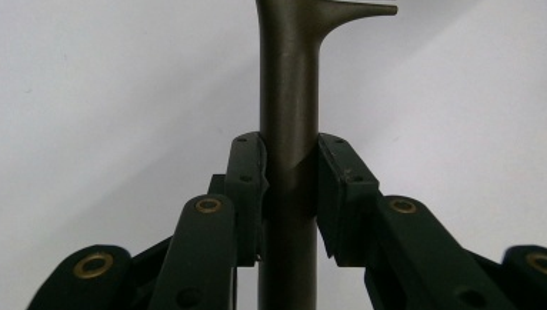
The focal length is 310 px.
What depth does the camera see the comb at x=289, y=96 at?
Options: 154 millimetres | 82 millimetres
82 millimetres

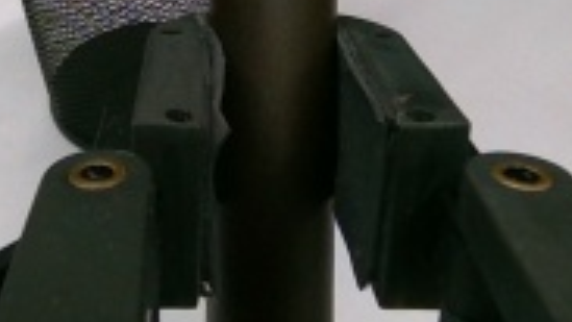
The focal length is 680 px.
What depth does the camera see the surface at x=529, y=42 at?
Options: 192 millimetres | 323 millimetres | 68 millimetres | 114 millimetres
323 millimetres

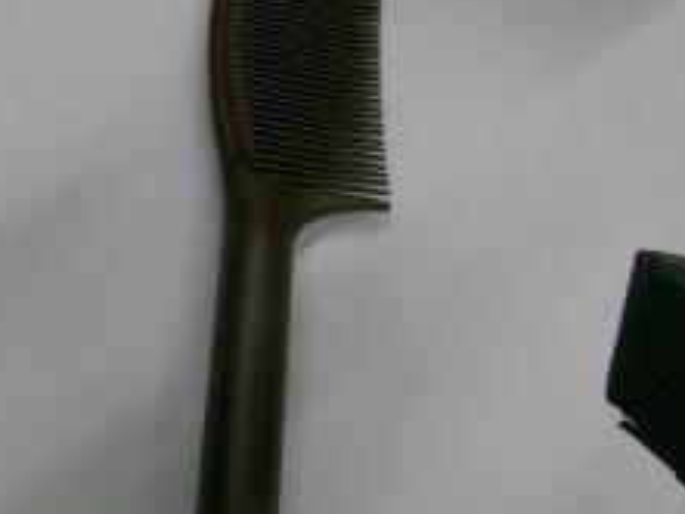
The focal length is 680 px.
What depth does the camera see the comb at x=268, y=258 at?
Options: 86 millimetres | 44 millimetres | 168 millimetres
168 millimetres

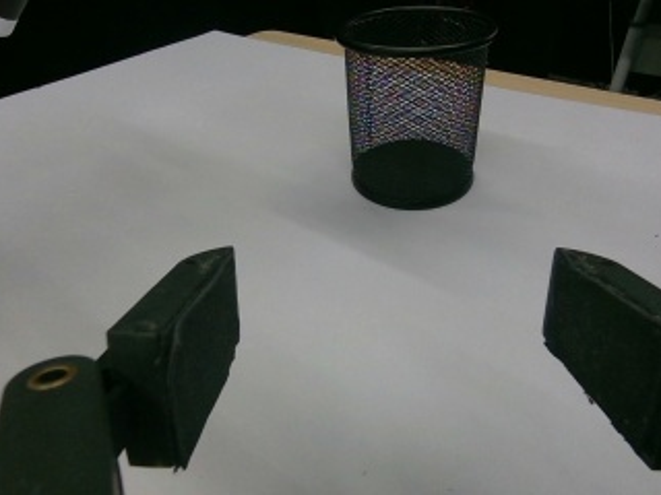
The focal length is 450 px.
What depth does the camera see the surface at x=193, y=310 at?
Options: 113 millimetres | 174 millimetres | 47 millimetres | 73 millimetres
73 millimetres

